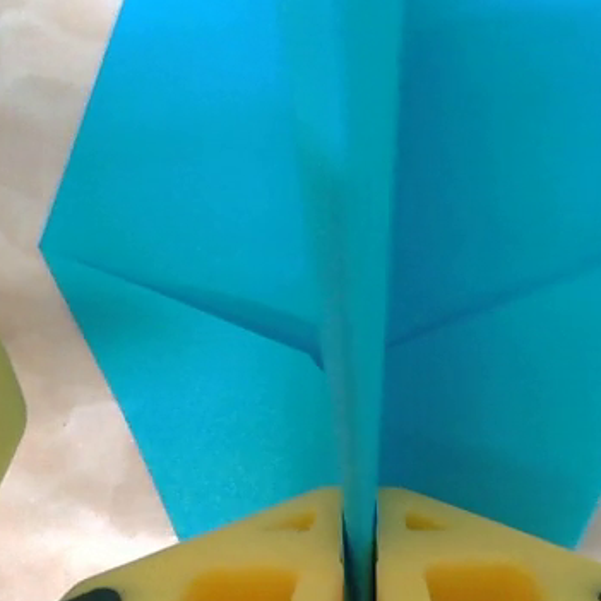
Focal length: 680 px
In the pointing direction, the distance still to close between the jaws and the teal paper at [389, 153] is 1.4 inches.
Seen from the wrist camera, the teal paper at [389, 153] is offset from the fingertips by 0.2 inches right.
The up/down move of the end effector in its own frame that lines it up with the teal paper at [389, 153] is 1.6 inches up.
